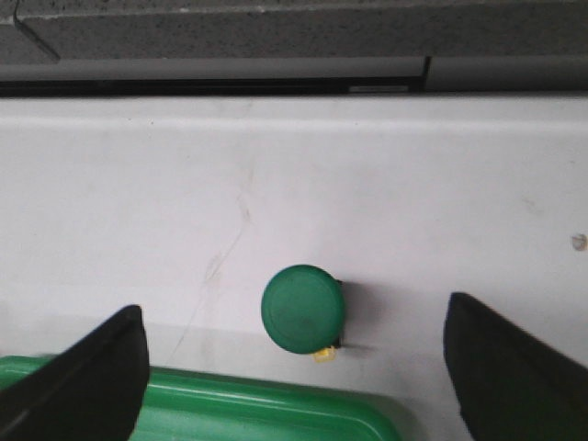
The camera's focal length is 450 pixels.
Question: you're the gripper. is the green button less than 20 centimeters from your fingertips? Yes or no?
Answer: yes

